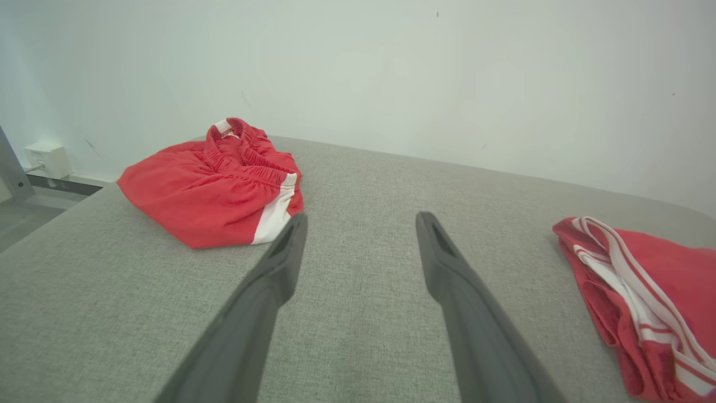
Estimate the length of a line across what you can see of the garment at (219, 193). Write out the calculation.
Actual size ~ 15.8 cm
Endpoints: (159, 223), (292, 158)
Size in the image = sqrt((292 - 159)**2 + (223 - 158)**2) = 148 px
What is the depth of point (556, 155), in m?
0.639
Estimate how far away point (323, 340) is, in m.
0.189
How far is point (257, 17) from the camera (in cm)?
54.0
